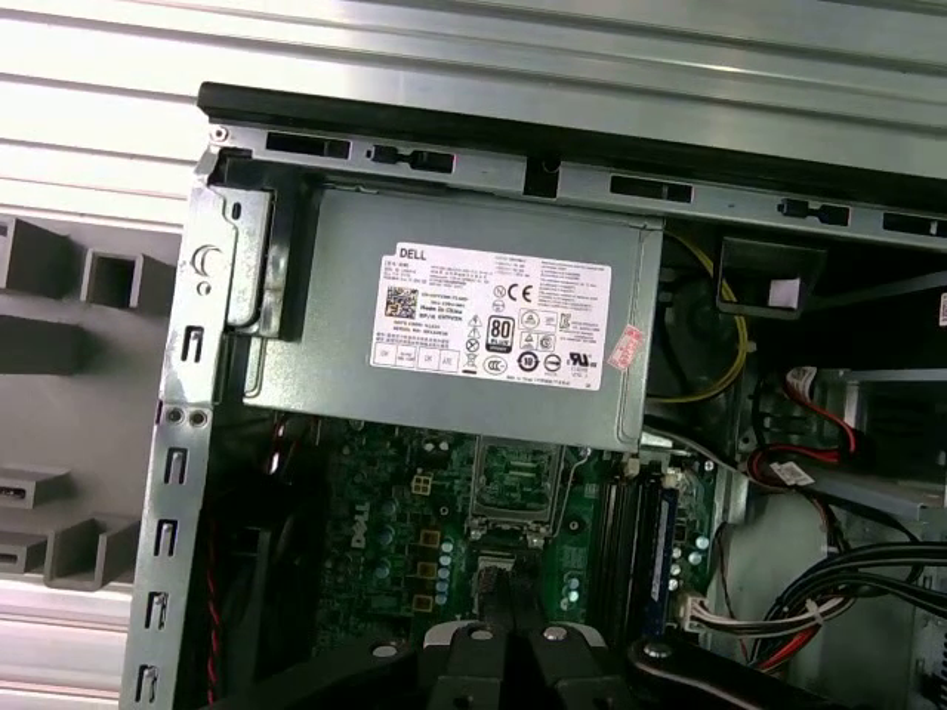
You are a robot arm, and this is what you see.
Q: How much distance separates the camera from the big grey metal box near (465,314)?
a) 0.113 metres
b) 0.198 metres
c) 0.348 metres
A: b
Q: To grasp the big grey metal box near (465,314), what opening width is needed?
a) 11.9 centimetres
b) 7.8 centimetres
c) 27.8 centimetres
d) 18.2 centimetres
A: b
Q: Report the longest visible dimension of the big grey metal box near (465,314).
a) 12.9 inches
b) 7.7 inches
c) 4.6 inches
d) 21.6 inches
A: c
